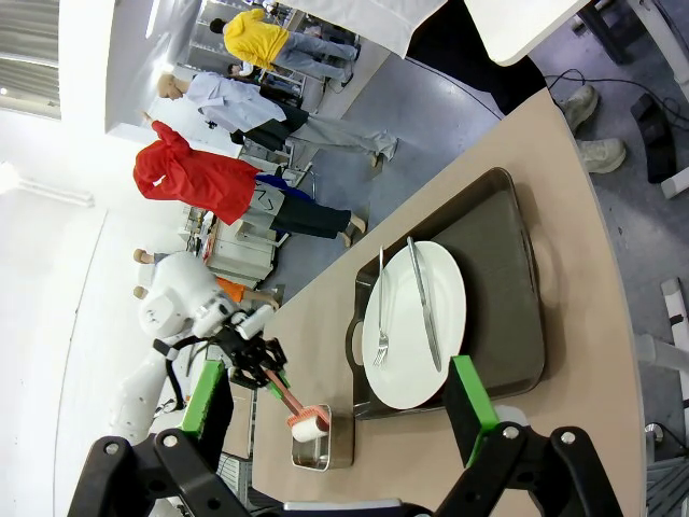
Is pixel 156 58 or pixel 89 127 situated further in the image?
pixel 156 58

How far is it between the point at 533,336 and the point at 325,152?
12.324 feet

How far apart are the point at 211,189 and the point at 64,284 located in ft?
12.201

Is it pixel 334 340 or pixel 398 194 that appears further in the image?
pixel 398 194

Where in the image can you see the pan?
(324, 450)

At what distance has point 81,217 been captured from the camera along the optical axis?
15.350ft

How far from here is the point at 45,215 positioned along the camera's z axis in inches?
170.58

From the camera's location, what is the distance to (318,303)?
980mm

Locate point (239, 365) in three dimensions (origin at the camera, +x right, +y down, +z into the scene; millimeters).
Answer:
(-199, 188, 699)

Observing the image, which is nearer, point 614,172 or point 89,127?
point 614,172

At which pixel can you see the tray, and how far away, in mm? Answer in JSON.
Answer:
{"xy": [506, 270], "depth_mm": 460}

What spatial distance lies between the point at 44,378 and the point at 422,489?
506.8 centimetres

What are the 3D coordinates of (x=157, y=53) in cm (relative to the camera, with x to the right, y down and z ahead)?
(-245.7, -277.4, 416.5)

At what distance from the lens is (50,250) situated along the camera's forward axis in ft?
13.895

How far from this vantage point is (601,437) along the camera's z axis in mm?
289

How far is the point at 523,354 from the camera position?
404 mm

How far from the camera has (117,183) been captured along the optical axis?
4602 mm

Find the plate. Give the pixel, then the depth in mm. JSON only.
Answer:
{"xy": [415, 324], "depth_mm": 585}

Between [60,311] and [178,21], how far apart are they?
4.115 meters

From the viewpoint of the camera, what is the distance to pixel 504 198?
489 mm
